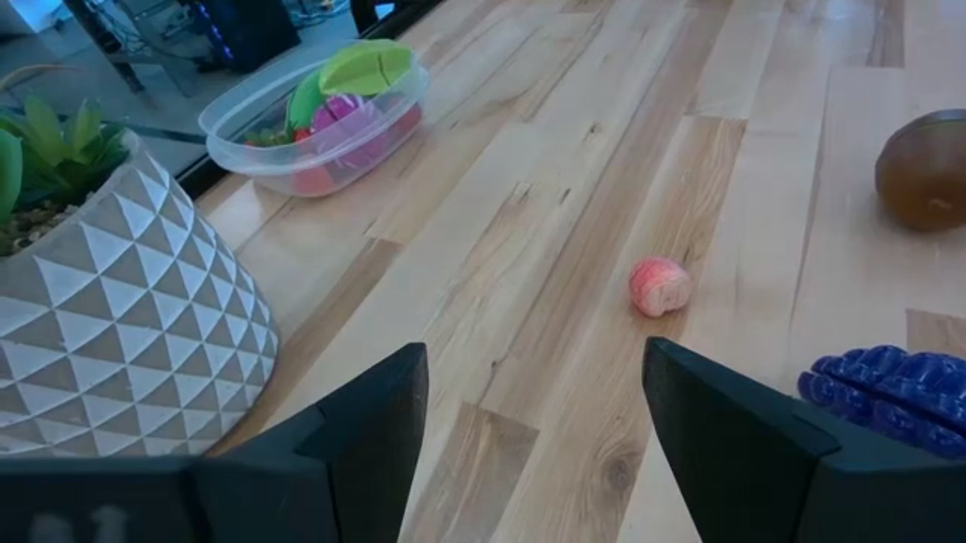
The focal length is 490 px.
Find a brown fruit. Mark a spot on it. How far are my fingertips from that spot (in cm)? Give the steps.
Where the fingertips would meet: pixel (533, 362), depth ≈ 11.0 cm
Brown fruit: pixel (921, 165), depth ≈ 22.4 cm
Ahead = object depth − fingertip depth = 22.4 − 11.0 = 11.4 cm
Right of the fingertips ≈ 19.0 cm
Down from the fingertips ≈ -7.1 cm
Straight-line distance = √(ahead² + right² + down²) = √(11.4² + 19.0² + (-7.1)²) = 23.3 cm
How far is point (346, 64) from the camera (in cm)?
39.2
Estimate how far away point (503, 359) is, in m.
0.245
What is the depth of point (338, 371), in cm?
26.2
